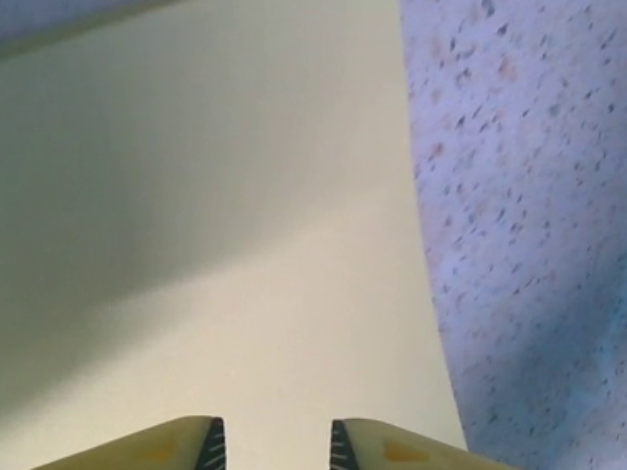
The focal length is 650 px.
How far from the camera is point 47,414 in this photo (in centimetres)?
10.6

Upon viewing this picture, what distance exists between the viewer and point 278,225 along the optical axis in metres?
0.12

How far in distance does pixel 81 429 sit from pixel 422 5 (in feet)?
0.34

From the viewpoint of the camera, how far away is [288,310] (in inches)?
5.23

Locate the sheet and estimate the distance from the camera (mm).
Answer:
(156, 196), 106 mm

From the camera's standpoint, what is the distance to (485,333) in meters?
0.18

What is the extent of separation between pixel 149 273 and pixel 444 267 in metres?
0.08

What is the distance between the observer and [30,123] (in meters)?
0.09

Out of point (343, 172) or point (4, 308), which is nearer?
point (4, 308)

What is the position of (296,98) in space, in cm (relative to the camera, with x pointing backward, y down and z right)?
(-11.7, -2.5, -0.3)

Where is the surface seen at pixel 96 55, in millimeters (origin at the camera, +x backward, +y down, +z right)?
(-92, -27, -32)

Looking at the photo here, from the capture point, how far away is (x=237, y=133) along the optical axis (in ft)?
0.37

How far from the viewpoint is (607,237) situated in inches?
8.18

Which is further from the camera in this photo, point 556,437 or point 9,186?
point 556,437

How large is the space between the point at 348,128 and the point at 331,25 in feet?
0.07

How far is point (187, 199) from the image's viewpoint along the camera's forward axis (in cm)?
11.0

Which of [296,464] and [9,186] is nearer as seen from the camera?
[9,186]
